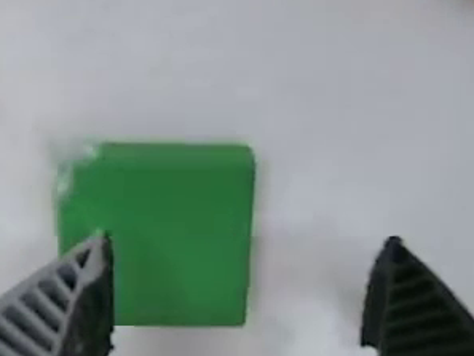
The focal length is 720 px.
how wide would u say the green square @ 160,230 is
=> 3.7 cm
